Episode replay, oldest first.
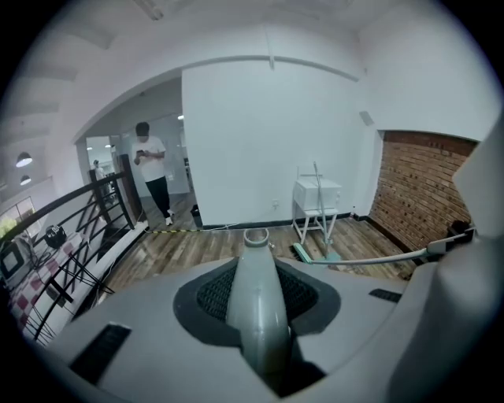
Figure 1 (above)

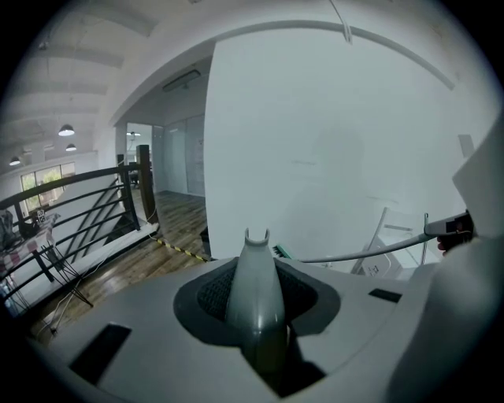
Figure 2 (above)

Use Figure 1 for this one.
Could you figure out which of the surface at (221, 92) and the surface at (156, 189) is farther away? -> surface at (156, 189)
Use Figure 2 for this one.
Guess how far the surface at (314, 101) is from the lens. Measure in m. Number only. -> 0.52
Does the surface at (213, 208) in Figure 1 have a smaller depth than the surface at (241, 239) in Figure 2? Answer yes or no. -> No.
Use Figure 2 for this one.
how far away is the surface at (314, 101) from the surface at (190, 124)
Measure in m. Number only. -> 3.38
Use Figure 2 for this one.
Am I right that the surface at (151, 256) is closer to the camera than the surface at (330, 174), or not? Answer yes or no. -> No.
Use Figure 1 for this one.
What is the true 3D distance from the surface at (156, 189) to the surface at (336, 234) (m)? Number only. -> 2.70
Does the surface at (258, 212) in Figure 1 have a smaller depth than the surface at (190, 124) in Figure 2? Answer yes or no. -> Yes.
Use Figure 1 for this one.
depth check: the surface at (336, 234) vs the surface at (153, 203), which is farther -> surface at (153, 203)
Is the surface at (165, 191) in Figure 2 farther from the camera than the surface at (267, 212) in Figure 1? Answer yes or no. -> Yes.
